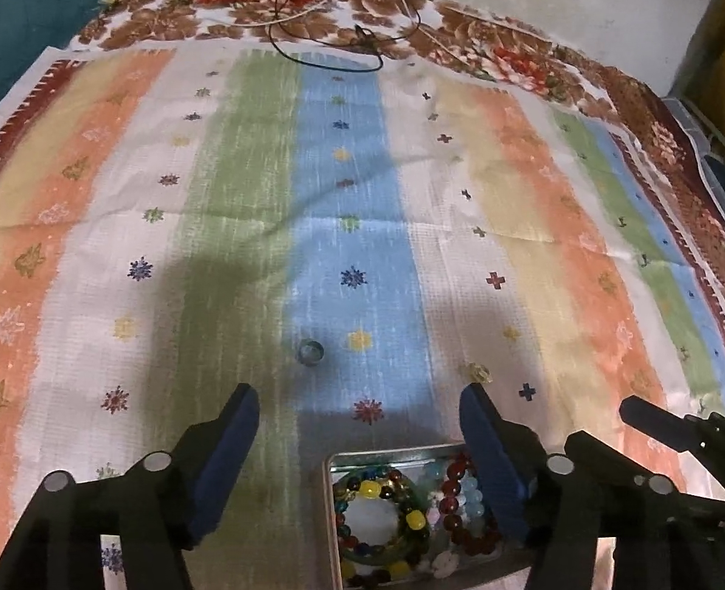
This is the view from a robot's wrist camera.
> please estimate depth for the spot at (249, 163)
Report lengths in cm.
37.2 cm
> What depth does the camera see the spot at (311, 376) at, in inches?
10.7 in
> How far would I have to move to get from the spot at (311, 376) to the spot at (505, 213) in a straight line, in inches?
11.7 in
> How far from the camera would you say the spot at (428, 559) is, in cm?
20.9 cm
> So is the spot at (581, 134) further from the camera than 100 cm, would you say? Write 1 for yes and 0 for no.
0
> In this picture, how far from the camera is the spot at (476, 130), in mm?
511 mm
